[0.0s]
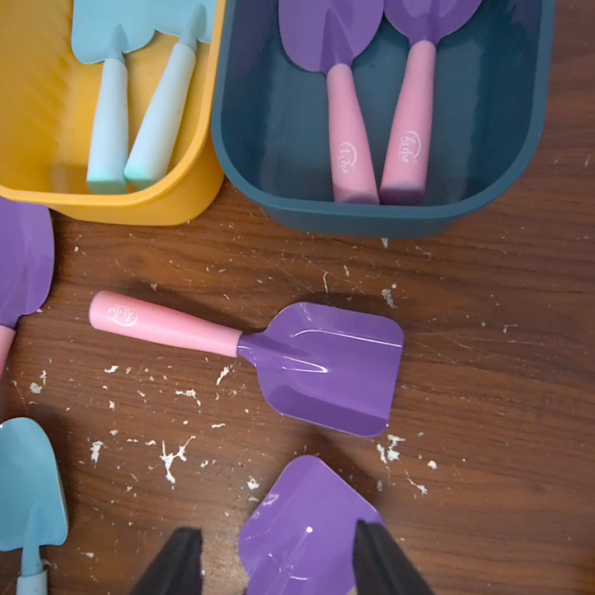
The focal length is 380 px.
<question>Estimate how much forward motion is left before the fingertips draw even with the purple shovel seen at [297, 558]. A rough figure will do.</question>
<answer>Estimated 4 in.</answer>
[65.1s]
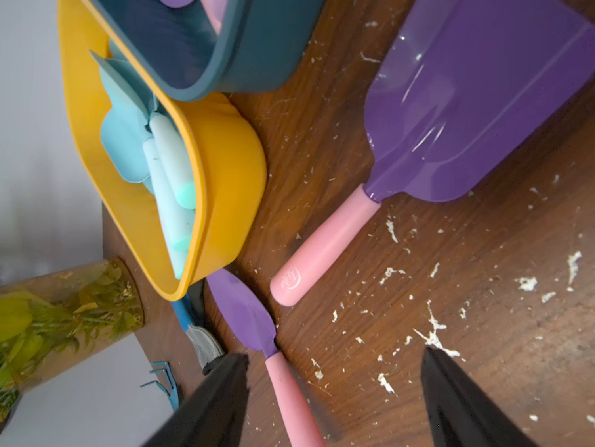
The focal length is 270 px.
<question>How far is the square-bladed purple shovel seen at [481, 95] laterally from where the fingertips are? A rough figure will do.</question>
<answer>Probably 3 in right.</answer>
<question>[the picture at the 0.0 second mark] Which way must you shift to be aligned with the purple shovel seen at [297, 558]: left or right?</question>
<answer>I'm going with right.</answer>
